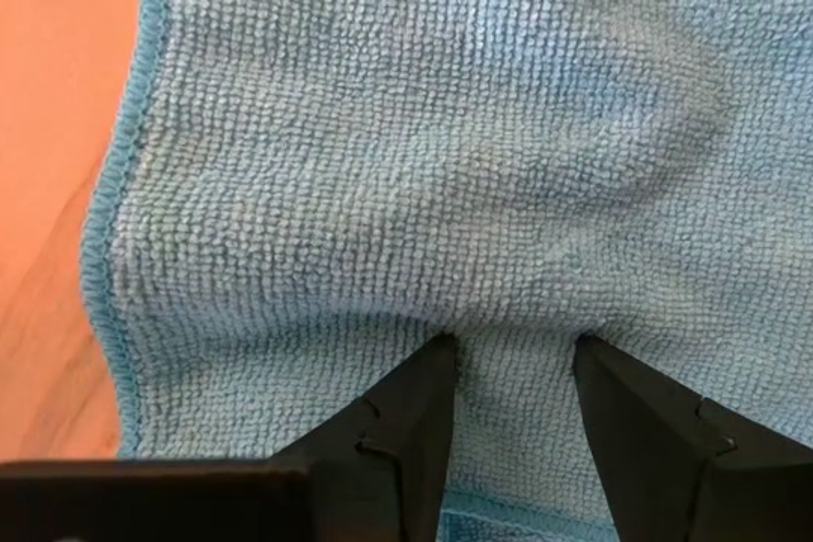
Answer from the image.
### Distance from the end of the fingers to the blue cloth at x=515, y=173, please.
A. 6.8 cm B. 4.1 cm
B

